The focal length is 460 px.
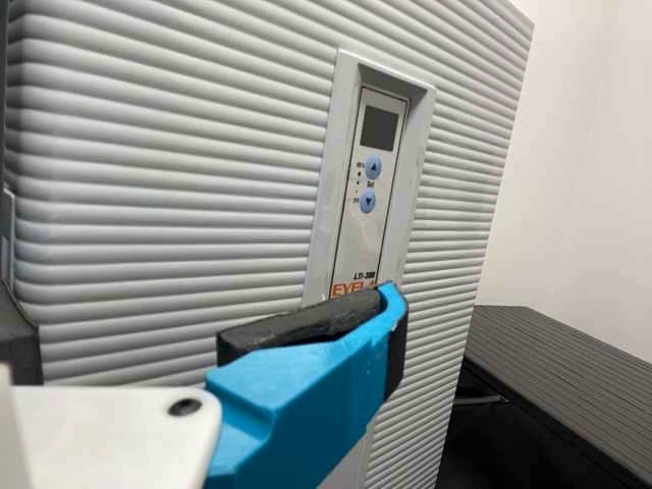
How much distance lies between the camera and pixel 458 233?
1.028ft

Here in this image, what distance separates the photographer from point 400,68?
0.24m

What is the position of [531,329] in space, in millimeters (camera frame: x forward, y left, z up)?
(526, -238, -101)

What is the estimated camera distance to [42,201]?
0.16m

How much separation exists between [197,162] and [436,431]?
292 millimetres

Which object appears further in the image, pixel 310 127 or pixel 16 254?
pixel 310 127

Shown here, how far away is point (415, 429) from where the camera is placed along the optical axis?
34.0 cm

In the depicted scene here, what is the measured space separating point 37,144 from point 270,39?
9.6 centimetres

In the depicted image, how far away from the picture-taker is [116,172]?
0.544 ft

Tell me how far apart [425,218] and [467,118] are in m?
0.07

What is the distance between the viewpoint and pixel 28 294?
0.531 feet

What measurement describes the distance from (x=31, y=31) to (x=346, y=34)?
126mm

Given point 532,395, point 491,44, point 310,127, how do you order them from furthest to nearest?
1. point 532,395
2. point 491,44
3. point 310,127

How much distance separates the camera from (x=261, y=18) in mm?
184

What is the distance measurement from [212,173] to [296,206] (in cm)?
4.6

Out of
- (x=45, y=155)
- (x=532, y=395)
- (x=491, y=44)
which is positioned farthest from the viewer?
(x=532, y=395)

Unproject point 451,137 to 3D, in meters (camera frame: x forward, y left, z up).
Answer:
(0.280, -0.079, 0.063)

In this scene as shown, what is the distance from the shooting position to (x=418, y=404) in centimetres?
33.4

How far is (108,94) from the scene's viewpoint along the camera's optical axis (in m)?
0.16

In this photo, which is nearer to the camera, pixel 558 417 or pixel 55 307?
pixel 55 307

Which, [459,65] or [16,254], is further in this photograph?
[459,65]

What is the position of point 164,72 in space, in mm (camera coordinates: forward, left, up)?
(167, 58, 61)
